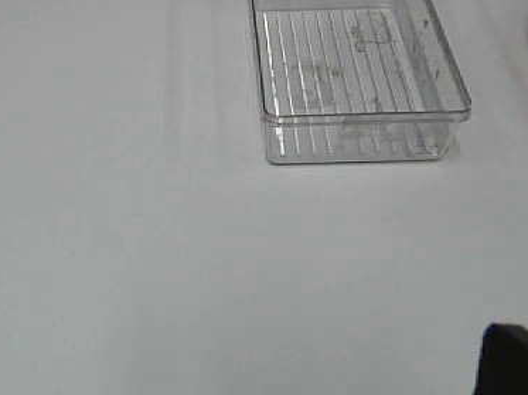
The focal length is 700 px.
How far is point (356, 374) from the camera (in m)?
0.376
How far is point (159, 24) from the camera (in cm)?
57.3
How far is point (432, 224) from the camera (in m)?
0.443
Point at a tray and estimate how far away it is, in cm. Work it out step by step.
Pixel: (438, 43)
Edges: (258, 60), (451, 52)
Size in pixels = sqrt((451 - 258)**2 + (60 - 52)**2) = 193 px
Real size ~ 14.3 cm
Depth = focal length * real size / size in pixels = 700 * 14.3 / 193 = 51.9 cm
